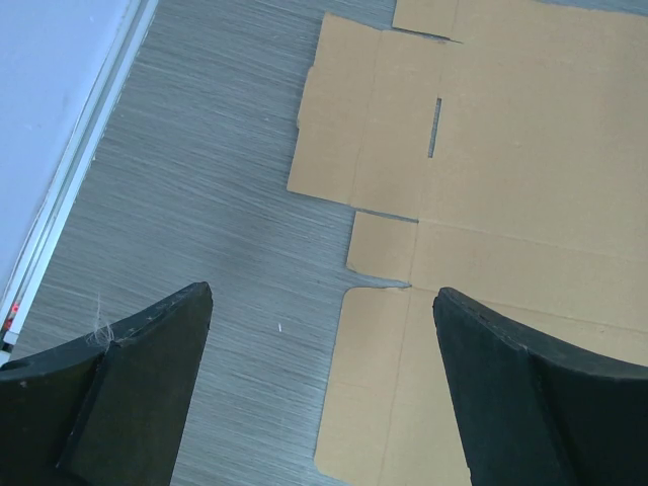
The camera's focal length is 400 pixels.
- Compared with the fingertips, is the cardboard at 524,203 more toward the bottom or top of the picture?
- top
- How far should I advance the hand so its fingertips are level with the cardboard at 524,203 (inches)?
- 6.9 inches
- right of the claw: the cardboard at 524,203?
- yes
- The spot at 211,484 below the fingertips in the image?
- yes
